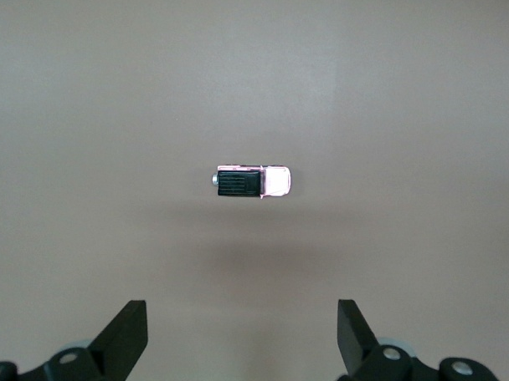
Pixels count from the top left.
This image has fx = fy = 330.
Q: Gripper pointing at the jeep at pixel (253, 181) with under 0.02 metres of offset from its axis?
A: no
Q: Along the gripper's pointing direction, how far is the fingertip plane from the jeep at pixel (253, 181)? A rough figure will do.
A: 37 centimetres
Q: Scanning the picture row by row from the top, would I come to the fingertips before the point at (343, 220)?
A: no
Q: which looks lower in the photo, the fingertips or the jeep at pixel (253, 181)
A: the fingertips
